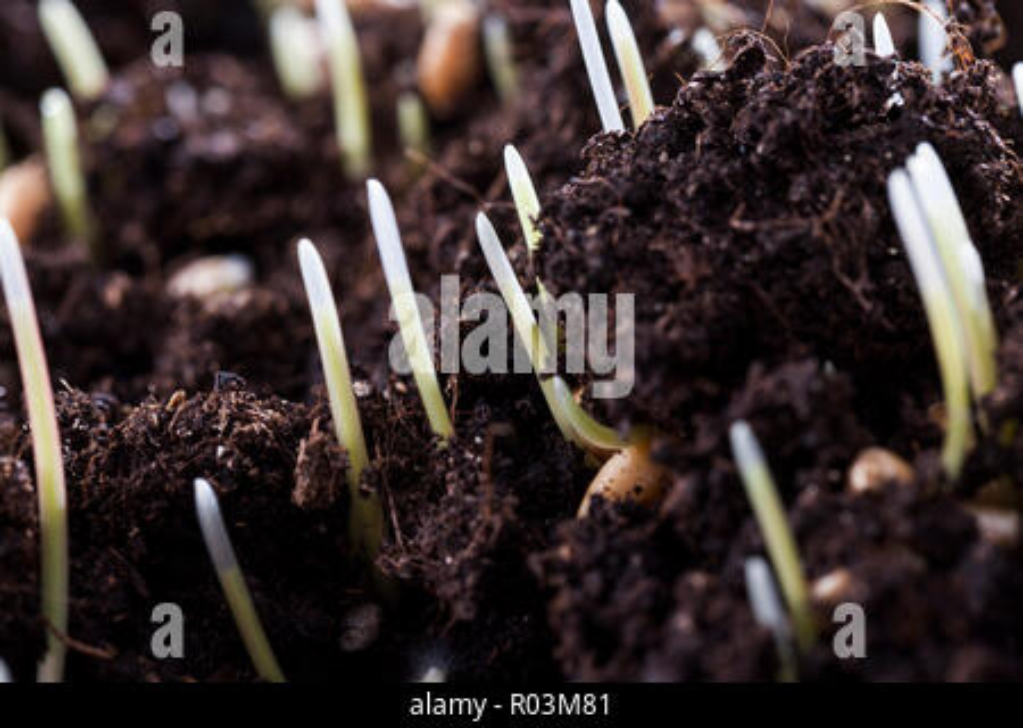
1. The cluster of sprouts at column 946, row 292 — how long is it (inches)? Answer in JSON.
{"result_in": 1.1}
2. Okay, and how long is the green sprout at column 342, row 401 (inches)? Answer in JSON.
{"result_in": 1.3}
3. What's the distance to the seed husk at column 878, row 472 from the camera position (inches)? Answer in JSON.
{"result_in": 6.1}
